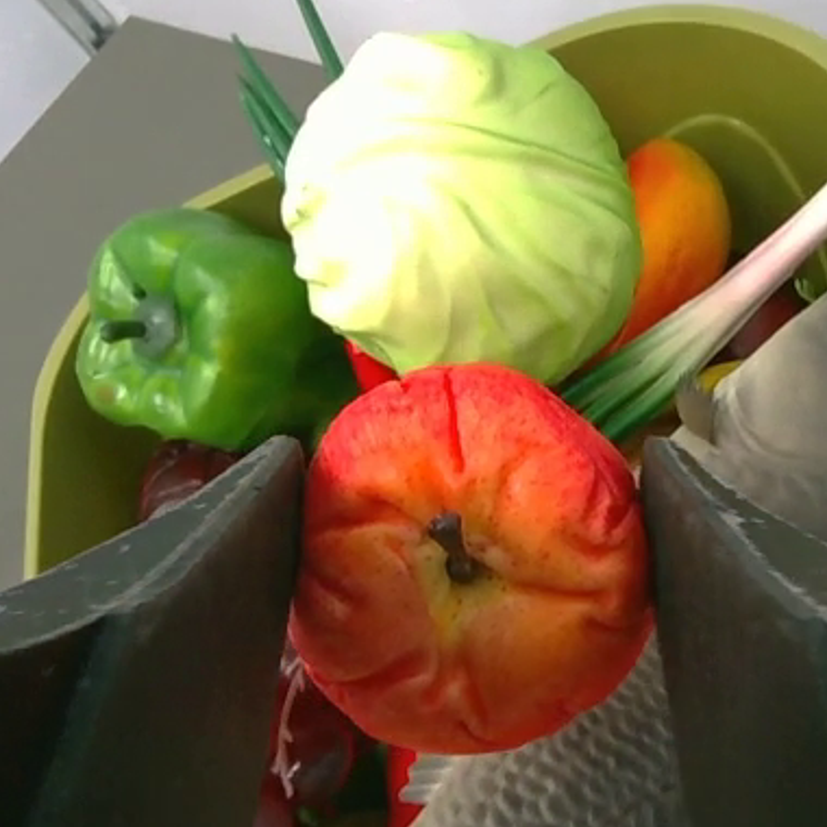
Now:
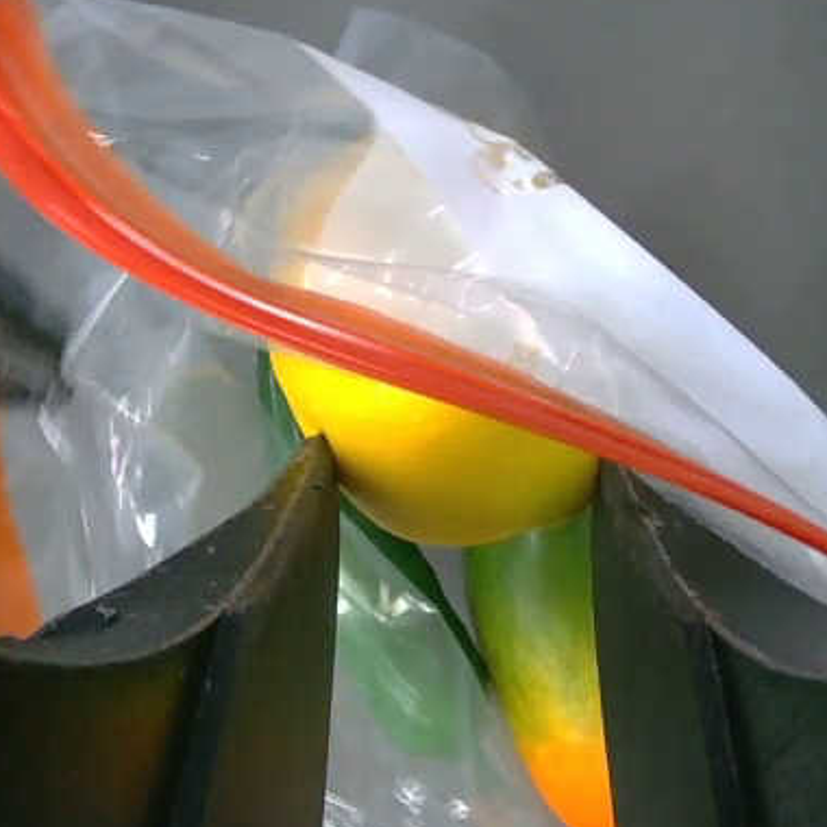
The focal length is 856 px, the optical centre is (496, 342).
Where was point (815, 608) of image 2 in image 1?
on the gripper
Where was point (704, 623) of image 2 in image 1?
on the gripper
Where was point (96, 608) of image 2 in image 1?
on the gripper
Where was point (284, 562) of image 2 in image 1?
on the gripper
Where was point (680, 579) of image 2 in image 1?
on the gripper
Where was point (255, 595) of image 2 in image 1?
on the gripper
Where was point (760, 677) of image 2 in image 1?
on the gripper
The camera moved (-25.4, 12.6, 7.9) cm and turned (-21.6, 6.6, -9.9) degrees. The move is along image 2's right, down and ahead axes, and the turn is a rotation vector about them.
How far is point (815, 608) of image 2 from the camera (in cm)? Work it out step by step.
Match in image 1: it moves with the camera, so can't triangulate
Estimated depth: about 8.0 cm
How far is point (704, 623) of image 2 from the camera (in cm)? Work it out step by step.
Match in image 1: it moves with the camera, so can't triangulate
Estimated depth: about 7.7 cm
